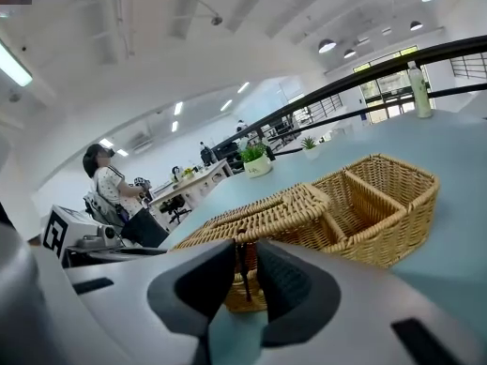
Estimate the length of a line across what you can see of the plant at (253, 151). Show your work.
Real size ≈ 11.7 cm
Endpoints: (241, 158), (264, 146)
Apparent size = sqrt((264 - 241)^2 + (158 - 146)^2) = 26 px
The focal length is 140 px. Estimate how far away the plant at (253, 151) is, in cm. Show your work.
Depth = focal length * real size / apparent size = 140 * 11.7 / 26 = 63.0 cm
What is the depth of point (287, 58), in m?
3.996
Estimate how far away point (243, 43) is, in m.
3.087
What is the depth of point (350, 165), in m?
0.195
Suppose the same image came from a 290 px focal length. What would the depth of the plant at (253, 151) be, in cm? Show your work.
Depth = focal length * real size / apparent size = 290 * 11.7 / 26 = 130.5 cm
